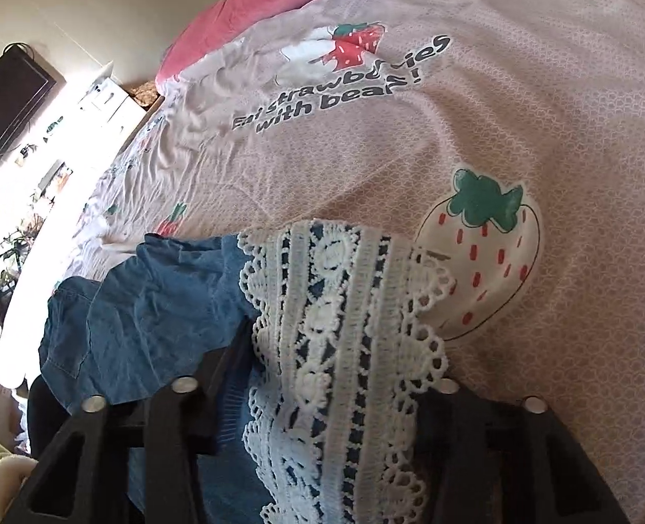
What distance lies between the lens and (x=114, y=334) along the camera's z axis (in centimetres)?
23.4

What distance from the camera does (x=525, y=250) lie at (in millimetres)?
94

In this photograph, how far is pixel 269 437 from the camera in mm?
88

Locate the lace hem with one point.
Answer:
[344, 320]

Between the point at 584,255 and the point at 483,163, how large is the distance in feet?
0.204

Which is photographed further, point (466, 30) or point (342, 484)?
point (466, 30)

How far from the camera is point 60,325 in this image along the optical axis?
29.7 centimetres

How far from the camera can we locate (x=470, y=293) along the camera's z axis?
10.2 centimetres

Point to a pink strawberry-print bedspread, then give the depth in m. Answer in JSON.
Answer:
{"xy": [548, 125], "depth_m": 0.109}

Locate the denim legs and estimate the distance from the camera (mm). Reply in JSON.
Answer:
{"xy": [138, 314], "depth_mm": 225}

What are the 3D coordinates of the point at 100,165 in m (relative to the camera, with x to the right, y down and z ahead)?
(-1.226, -0.521, 1.362)

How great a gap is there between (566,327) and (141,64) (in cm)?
273.8

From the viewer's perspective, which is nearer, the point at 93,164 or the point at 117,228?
the point at 117,228

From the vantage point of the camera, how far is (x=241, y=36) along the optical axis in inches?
21.83

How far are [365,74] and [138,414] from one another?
0.887 feet

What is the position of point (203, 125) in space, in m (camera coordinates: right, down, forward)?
(-0.172, -0.197, 0.402)

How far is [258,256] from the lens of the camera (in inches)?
4.48

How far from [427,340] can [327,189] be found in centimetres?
11.6

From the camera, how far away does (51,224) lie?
45.42 inches

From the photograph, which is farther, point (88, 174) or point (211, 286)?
point (88, 174)
